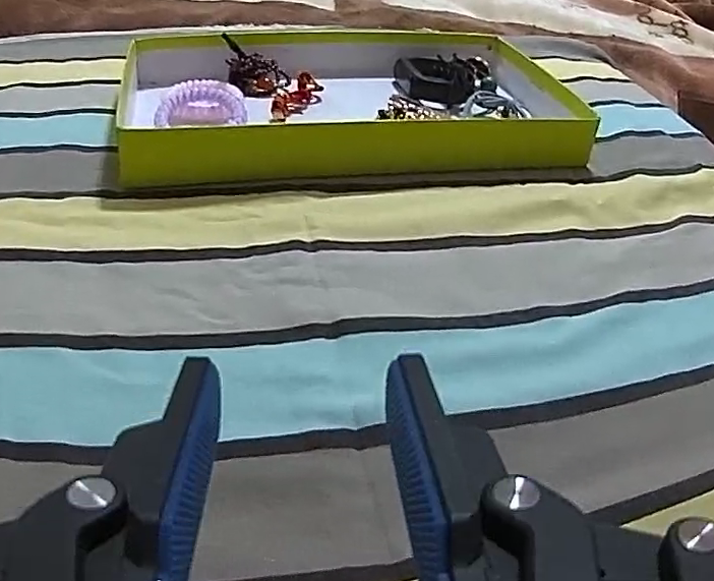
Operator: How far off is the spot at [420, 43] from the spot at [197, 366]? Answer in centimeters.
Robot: Approx. 39.0 cm
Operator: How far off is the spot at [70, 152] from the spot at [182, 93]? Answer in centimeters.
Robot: Approx. 8.1 cm
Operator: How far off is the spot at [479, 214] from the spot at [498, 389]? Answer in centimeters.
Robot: Approx. 11.3 cm
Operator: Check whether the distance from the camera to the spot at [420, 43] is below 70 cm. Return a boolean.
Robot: True
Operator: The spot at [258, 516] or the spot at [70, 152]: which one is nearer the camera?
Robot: The spot at [258, 516]
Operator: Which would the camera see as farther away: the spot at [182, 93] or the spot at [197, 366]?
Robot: The spot at [182, 93]
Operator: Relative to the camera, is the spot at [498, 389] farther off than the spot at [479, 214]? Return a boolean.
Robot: False
